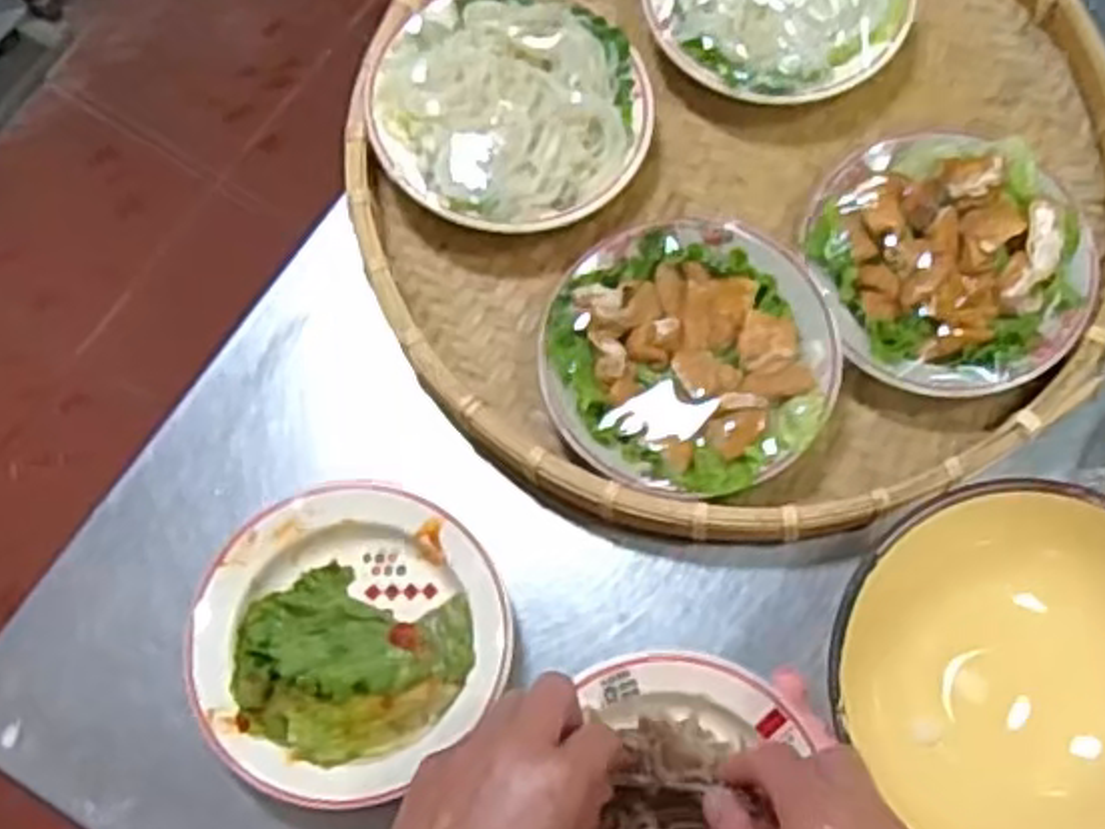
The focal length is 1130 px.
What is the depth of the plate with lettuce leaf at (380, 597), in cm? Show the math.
Edge pixels: (349, 483), (349, 813)
Actual size ≈ 16.4 cm
Size in the image = 813 - 483 = 330 px
Distance from the camera = focal length · actual size / size in the image = 1130 · 16.4 / 330 = 56.2 cm
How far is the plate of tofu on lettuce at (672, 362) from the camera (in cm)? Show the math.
Edge pixels: (537, 362), (842, 362)
Actual size ≈ 16.2 cm
Size in the image = 842 - 537 = 305 px
Distance from the camera = focal length · actual size / size in the image = 1130 · 16.2 / 305 = 60.0 cm
